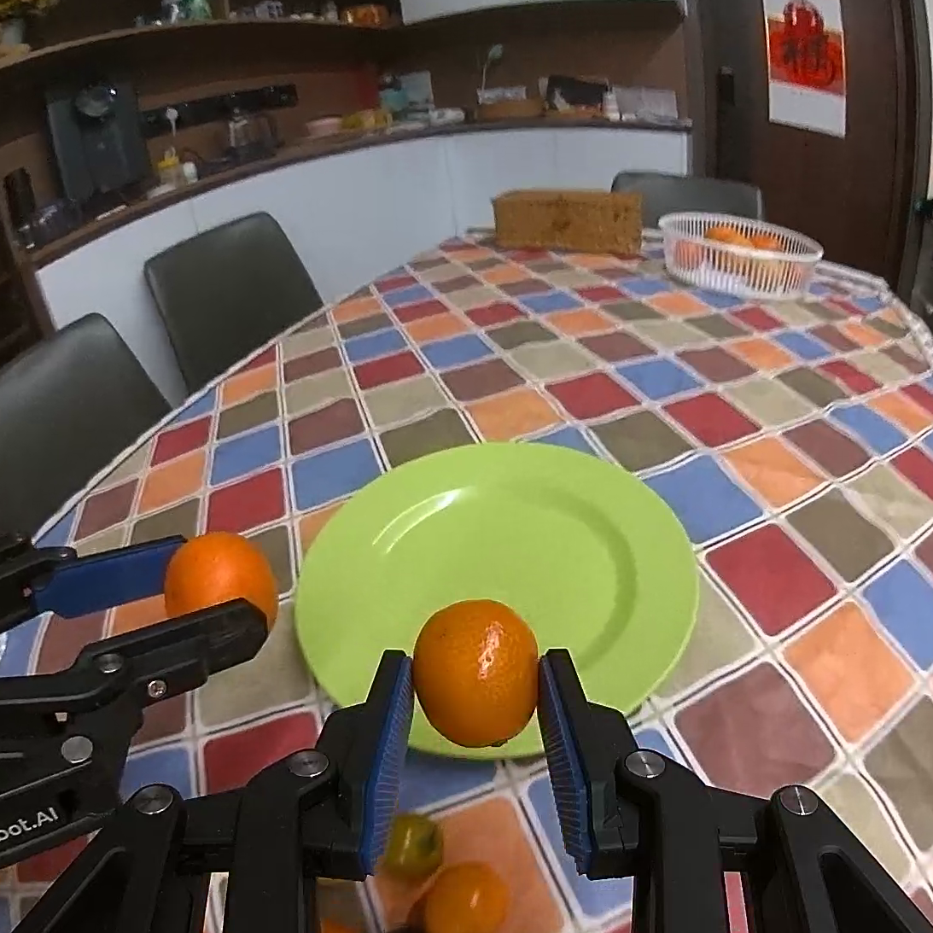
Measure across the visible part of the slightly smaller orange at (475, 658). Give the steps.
Actual span ≈ 3.3 cm
Opposite edges: (475, 599), (475, 748)
Span in pixels = 748 - 599 = 149 px
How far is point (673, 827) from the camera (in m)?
0.061
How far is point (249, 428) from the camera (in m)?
0.469
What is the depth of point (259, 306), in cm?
100.6
